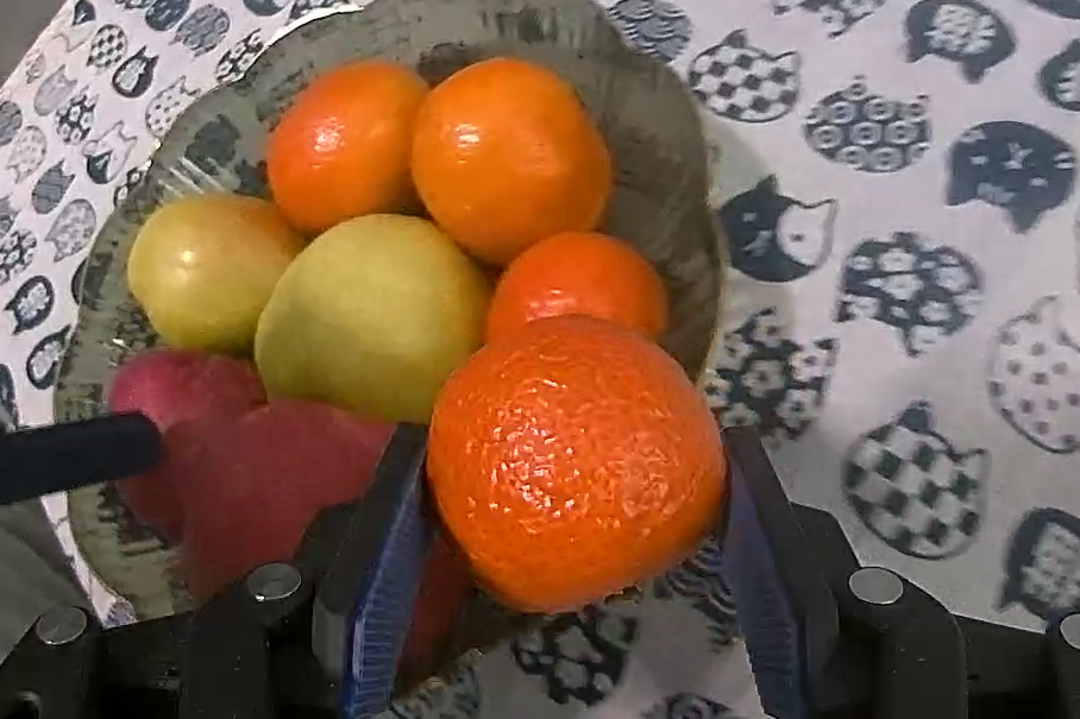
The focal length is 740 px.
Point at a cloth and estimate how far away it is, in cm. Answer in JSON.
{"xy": [1075, 311], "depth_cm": 16.7}
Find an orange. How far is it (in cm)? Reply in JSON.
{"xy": [573, 467], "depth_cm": 9.2}
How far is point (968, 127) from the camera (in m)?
0.199
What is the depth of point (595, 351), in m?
0.105
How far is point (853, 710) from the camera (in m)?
0.063
